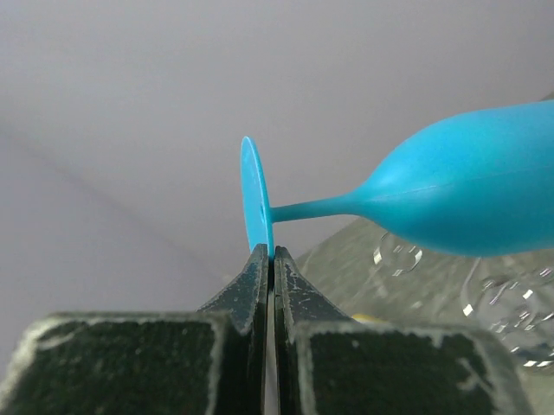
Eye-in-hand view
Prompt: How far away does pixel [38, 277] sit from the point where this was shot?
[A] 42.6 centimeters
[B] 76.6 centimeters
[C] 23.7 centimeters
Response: A

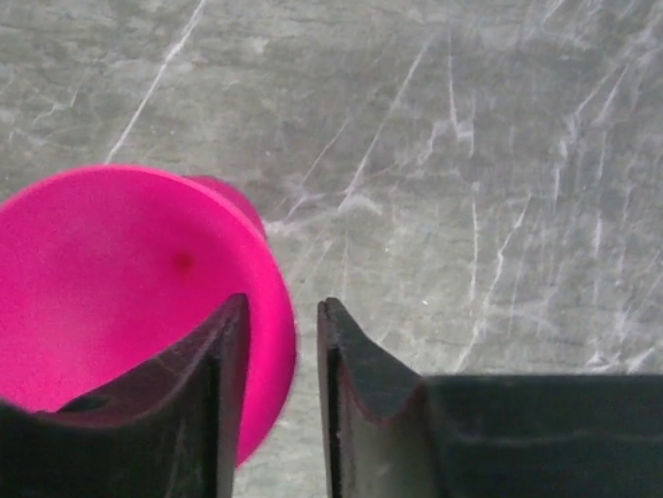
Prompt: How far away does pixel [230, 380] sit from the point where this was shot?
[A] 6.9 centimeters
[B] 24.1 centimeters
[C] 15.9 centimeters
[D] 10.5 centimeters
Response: D

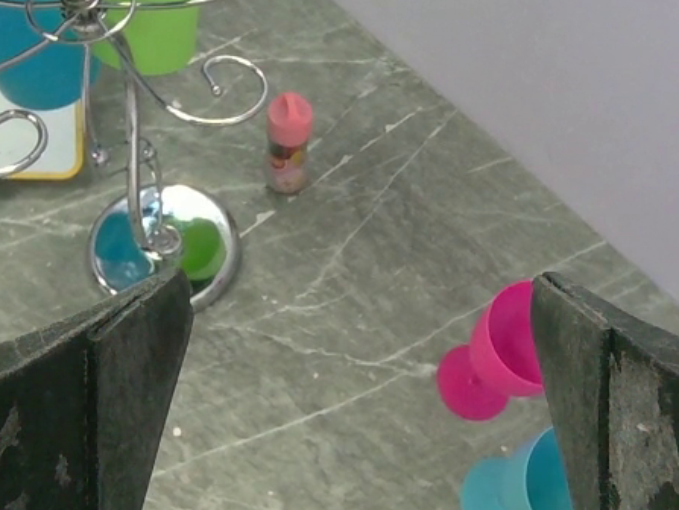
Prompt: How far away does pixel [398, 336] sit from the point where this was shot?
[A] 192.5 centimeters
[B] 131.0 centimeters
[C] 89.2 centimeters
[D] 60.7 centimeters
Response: D

